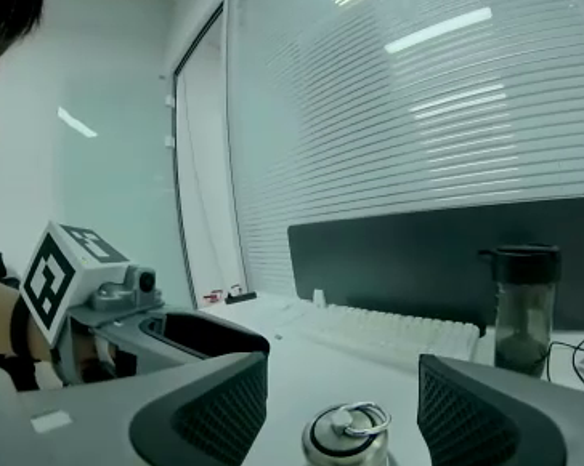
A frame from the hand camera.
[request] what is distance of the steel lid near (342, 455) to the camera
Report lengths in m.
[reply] Around 0.100 m.
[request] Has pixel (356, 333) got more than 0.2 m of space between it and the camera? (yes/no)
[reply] Yes.
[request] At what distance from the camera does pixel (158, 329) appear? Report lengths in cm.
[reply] Around 18.4 cm.
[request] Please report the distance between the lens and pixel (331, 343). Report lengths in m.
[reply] Around 0.455 m.
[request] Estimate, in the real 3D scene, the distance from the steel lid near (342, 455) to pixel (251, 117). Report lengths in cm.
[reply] Around 104.5 cm.
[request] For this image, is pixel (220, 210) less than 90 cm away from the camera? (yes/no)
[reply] No.
